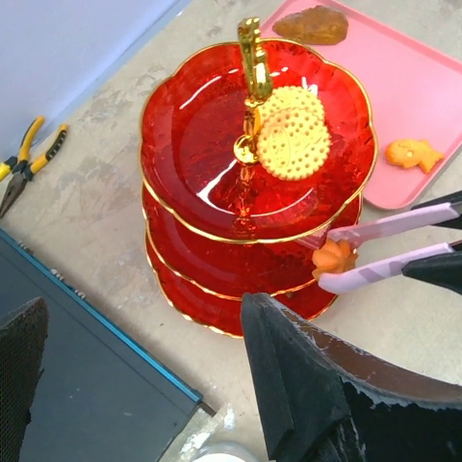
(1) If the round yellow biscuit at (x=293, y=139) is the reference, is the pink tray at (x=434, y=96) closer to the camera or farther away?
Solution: farther
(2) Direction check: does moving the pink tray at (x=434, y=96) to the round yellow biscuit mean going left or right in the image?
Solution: left
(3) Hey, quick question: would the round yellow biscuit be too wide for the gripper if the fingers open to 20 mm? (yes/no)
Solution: yes
